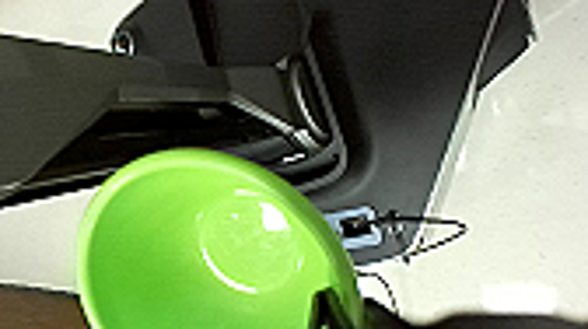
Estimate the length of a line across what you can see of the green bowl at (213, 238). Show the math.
True size: about 11.6 cm
Edges: (78, 238), (337, 238)
Size in pixels = 337 - 78 = 259 px
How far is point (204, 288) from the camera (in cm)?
17.0
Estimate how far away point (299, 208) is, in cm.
12.9
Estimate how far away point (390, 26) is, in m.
0.383
